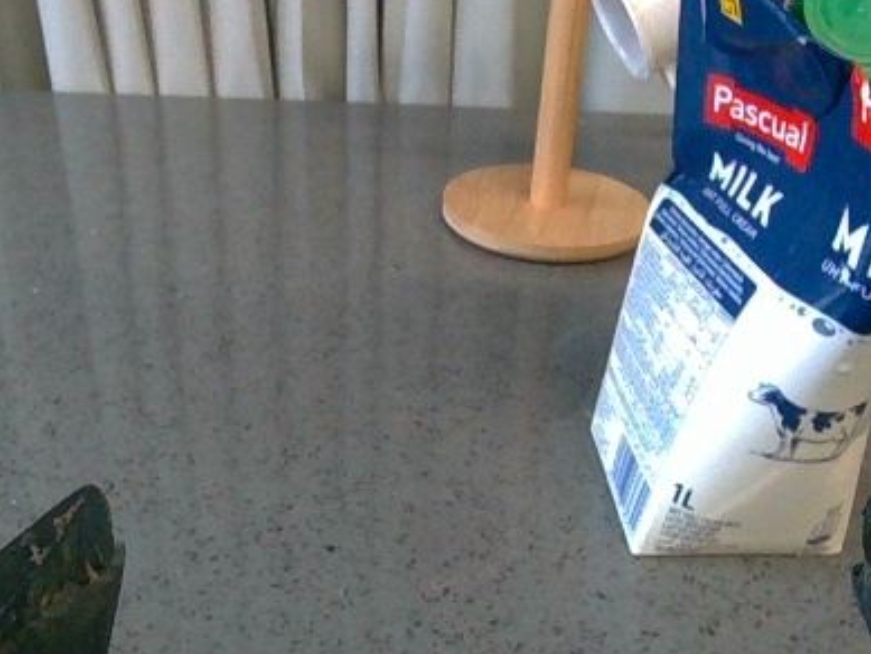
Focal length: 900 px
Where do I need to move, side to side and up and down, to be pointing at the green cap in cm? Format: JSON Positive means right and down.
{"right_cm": 10.9, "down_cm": -2.4}
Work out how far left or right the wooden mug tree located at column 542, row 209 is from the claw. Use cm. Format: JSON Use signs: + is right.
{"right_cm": 8.2}
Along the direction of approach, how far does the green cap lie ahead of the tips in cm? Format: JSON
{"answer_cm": 15.5}
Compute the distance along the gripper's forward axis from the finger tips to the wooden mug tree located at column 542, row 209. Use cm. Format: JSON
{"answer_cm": 41.5}
